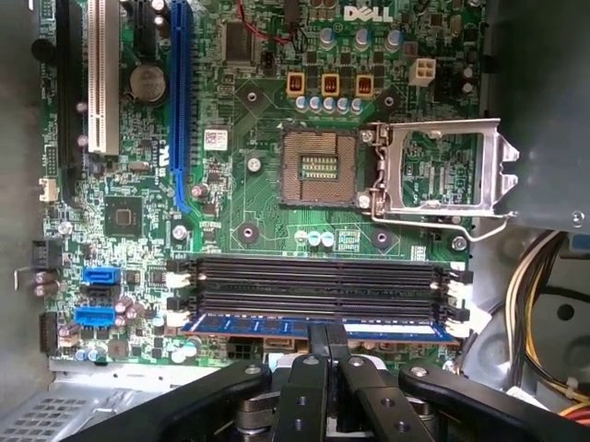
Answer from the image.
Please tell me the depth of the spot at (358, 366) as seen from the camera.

approx. 0.117 metres

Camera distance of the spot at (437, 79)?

approx. 0.196 metres

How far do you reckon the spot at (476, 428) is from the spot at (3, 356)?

approx. 0.221 metres

